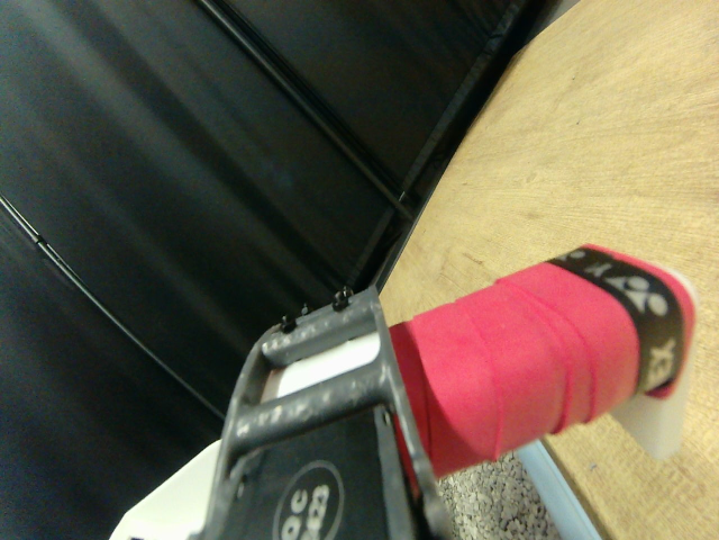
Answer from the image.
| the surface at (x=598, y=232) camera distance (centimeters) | 20.6 |
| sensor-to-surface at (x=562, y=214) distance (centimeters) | 24.4 |
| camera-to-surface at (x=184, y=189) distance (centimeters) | 53.3 |
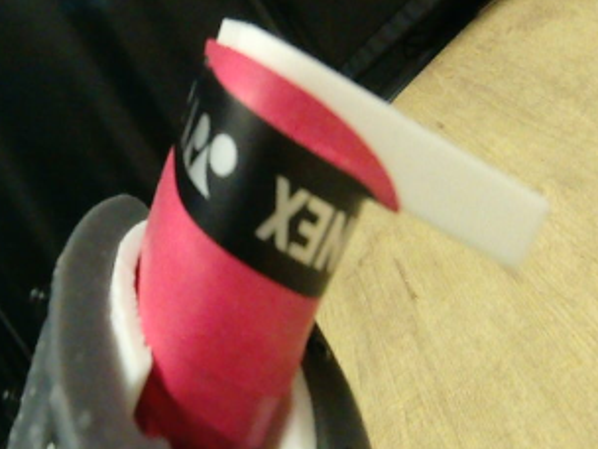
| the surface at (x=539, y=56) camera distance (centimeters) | 44.7 |
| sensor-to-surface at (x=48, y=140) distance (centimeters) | 54.3 |
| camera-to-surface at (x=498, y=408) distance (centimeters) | 28.8 |
